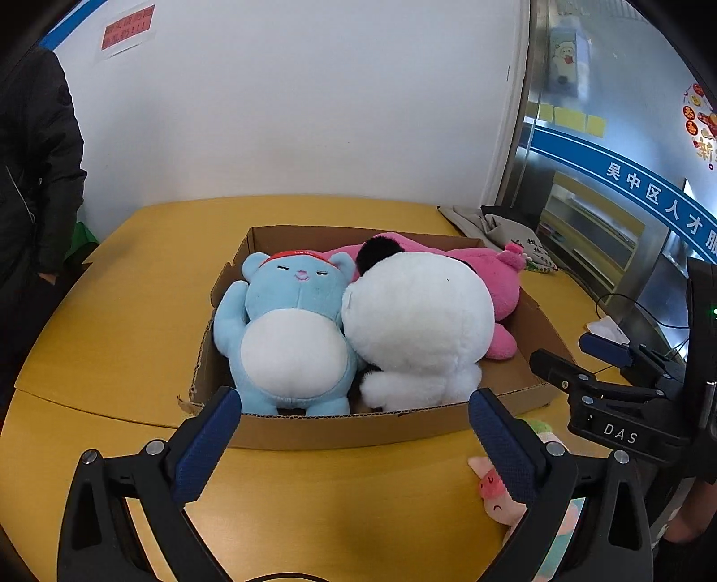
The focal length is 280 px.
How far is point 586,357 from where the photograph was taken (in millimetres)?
404

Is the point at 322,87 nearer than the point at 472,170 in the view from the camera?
Yes

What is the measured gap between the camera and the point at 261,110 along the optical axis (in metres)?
0.649

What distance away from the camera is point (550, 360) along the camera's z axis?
0.469 ft

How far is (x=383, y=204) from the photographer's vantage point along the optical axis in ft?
2.829

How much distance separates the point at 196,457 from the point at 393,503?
0.226 m

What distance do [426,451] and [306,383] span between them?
155mm

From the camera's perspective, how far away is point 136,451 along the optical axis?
204 millimetres

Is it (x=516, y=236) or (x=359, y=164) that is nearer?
(x=516, y=236)

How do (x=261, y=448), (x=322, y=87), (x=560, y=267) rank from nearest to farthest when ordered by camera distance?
(x=261, y=448) < (x=322, y=87) < (x=560, y=267)

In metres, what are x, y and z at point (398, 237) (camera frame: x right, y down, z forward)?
(0.064, -0.101, 0.385)

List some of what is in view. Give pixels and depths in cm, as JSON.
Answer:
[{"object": "table", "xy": [314, 502], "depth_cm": 21.3}]

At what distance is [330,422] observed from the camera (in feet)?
0.667

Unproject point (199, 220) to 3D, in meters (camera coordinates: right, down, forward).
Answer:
(-0.424, -0.242, 0.648)

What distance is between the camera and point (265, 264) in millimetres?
282

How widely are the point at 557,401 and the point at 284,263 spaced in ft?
1.421

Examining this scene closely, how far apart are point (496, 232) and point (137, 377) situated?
82.0 cm

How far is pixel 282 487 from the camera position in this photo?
22.0cm
